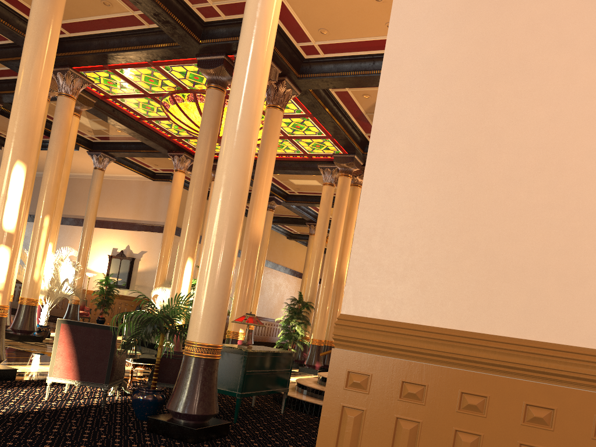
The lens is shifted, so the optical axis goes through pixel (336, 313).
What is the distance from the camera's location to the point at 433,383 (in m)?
2.68

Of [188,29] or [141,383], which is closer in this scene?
[141,383]

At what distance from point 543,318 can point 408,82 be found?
60.7 inches

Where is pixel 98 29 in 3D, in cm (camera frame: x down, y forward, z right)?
(-541, 963, -463)

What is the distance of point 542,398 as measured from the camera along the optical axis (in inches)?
97.6

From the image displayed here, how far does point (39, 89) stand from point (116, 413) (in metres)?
4.17

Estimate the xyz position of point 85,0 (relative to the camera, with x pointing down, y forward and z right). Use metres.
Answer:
(-5.41, 8.75, -4.45)

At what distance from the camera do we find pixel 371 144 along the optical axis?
2953mm

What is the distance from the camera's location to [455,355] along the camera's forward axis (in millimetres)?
2647

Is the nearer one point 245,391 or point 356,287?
point 356,287

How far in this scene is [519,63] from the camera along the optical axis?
2.68 m

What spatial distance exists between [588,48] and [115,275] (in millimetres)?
21061

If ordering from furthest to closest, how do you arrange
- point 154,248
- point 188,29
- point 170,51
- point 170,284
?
point 154,248 > point 170,284 > point 170,51 > point 188,29

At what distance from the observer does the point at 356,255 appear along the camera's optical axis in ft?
9.59

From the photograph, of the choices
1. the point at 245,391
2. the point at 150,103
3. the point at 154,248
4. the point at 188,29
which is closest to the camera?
the point at 245,391

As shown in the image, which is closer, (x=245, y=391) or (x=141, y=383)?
(x=245, y=391)

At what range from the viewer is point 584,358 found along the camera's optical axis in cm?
242

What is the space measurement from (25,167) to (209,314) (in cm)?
348

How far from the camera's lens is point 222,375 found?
598 cm

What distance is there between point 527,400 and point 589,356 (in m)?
0.36

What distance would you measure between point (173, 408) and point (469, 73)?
3.79 meters

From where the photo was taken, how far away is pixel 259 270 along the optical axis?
63.1 ft

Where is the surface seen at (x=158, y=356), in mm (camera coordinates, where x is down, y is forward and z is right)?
(457, 5403, -1914)
